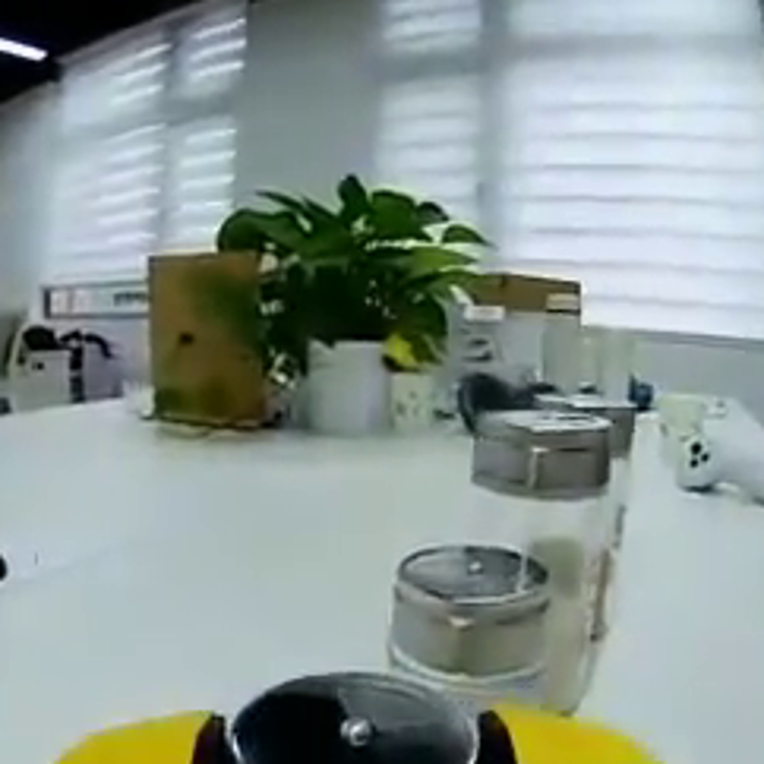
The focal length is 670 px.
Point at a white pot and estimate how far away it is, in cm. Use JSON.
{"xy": [348, 377], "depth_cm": 89.5}
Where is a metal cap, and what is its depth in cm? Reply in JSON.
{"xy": [550, 456], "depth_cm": 22.4}
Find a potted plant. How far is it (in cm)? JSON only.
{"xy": [361, 273], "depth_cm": 88.0}
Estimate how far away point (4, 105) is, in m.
3.941
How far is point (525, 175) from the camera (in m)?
2.375
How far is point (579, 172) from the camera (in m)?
2.275
